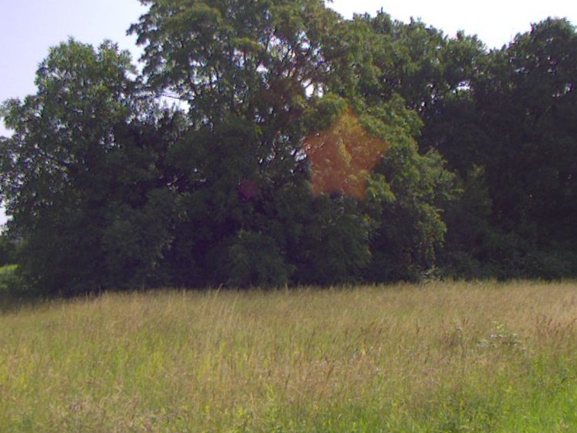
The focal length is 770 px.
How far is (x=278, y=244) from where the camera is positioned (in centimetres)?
4444

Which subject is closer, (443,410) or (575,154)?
(443,410)

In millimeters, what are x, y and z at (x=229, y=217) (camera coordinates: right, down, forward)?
(-3916, 78, 50629)

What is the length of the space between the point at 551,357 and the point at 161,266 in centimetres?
3271

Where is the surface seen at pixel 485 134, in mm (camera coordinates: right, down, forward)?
(15925, -6334, 67168)

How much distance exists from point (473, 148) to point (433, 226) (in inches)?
690

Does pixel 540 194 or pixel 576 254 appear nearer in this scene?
pixel 576 254

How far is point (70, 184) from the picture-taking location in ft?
151

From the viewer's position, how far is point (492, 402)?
328 inches

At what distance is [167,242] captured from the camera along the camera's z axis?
136 feet

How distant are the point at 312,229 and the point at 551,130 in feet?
105

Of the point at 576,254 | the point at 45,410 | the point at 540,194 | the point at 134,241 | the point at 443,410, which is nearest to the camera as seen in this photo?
the point at 45,410

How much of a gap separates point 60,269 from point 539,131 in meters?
42.2

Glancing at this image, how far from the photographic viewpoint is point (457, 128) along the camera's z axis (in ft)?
221

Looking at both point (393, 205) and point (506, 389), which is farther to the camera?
point (393, 205)

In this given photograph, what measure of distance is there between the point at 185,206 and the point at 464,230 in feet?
86.1

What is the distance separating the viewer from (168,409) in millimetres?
6707

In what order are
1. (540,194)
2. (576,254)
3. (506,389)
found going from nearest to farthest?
(506,389) → (576,254) → (540,194)

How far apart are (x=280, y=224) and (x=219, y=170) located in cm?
431

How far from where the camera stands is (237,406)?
662 cm

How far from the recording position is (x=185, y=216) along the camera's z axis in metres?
41.7

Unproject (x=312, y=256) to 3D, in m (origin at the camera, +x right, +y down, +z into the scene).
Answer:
(1.20, 2.15, 43.25)

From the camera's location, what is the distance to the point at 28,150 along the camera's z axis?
149 ft
